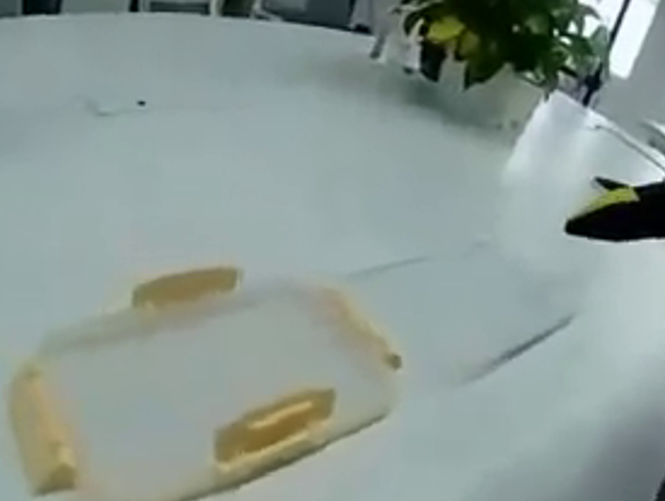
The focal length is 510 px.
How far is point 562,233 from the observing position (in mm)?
550

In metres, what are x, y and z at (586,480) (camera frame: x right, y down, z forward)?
(0.149, 0.132, 0.252)

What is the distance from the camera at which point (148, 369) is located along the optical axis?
24.1 cm

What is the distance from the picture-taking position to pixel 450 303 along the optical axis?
36.4 cm

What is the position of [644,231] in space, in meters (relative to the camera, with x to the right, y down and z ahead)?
(0.172, -0.014, 0.247)

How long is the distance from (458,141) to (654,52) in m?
5.052

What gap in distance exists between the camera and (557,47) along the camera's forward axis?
0.744m

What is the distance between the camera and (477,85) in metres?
0.806

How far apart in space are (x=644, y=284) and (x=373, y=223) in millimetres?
342

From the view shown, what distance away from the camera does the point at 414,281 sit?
0.375 meters

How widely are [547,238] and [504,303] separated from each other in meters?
0.182

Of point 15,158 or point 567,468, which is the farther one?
point 15,158

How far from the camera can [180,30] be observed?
2.962 ft

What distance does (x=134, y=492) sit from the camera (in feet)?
0.604

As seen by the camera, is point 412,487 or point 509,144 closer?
point 412,487

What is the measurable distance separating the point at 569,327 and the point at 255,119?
396 millimetres

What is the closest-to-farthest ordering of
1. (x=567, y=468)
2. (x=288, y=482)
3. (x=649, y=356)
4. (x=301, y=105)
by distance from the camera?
(x=288, y=482), (x=567, y=468), (x=649, y=356), (x=301, y=105)

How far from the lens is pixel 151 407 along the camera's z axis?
223mm

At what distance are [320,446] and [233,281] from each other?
0.336ft

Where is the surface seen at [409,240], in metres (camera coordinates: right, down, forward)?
(0.064, -0.008, 0.425)

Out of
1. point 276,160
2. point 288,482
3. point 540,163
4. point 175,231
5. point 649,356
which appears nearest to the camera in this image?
point 288,482

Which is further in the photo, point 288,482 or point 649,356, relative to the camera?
point 649,356

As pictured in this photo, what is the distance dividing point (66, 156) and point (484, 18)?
646mm
